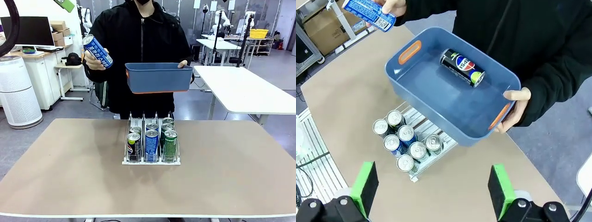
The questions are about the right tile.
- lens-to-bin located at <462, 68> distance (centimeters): 52.9
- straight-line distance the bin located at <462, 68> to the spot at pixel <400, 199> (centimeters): 49.9
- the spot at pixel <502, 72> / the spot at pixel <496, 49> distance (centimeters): 17.0
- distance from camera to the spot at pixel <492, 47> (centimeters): 64.5
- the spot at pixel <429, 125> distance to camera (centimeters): 78.1
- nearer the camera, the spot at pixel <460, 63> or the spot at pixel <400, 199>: spot at pixel <460, 63>
